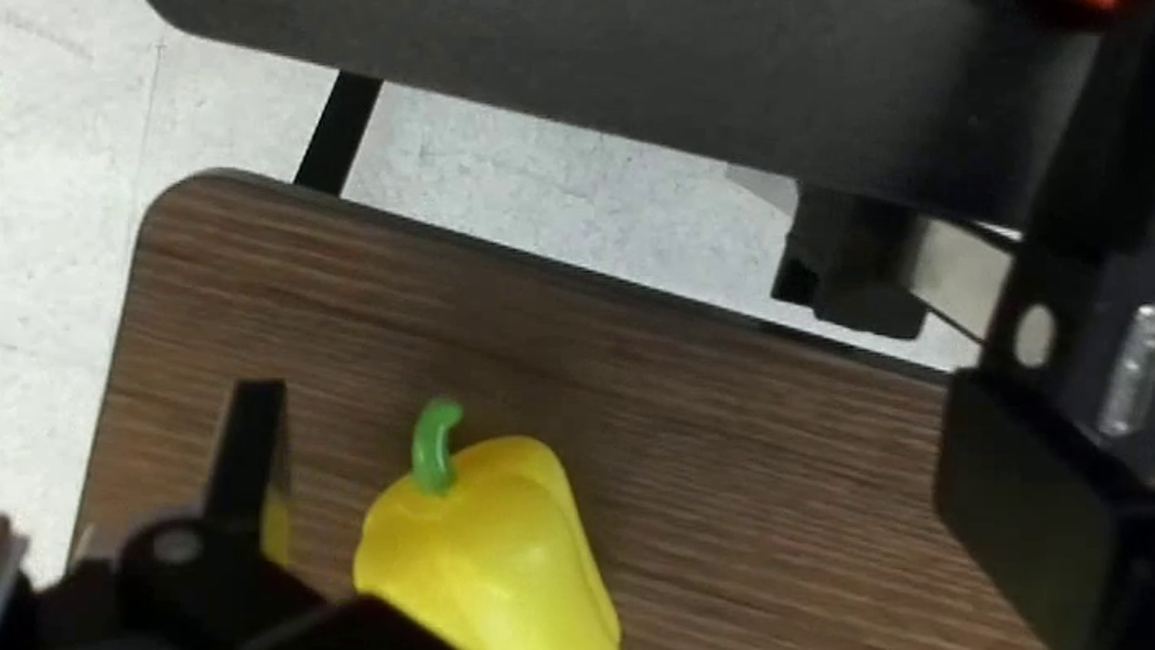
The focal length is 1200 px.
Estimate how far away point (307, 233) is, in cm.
26.0
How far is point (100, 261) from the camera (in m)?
0.96
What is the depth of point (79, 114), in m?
0.94
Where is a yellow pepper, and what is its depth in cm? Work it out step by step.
Pixel: (471, 558)
Edges: (396, 483), (618, 620)
Apparent size = √((618 - 396)² + (620 - 483)²) = 261 px
True size ≈ 5.3 cm
Distance from the camera = focal length · true size / apparent size = 1200 · 5.3 / 261 = 24.4 cm
